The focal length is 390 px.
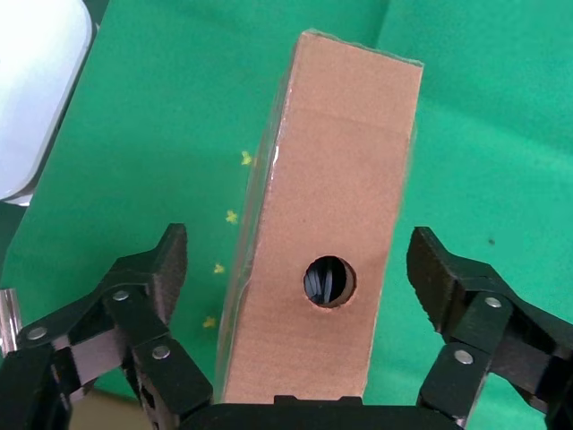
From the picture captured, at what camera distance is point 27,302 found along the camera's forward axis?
0.350 meters

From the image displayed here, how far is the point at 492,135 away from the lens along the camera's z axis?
0.405 meters

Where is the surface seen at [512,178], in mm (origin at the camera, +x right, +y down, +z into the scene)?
(230, -37, 403)

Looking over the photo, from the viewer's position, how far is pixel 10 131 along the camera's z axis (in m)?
0.415

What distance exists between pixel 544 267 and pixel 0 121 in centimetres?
59.5

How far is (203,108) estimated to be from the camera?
1.237 feet

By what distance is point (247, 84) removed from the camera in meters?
0.382

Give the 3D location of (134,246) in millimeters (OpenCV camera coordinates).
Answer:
(-142, 30, 360)

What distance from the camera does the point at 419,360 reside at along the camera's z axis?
0.385 metres

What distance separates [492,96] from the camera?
40.9 centimetres

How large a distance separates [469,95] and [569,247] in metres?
0.186

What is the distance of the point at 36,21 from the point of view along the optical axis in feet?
1.377

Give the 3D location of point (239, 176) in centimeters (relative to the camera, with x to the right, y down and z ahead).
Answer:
(-4.6, -3.7, 37.4)

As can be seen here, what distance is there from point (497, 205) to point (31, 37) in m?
0.528

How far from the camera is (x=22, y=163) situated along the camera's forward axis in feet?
1.361

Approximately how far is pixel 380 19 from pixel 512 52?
144 millimetres

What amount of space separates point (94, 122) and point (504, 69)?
1.374 ft

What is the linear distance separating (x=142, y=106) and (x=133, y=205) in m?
0.096
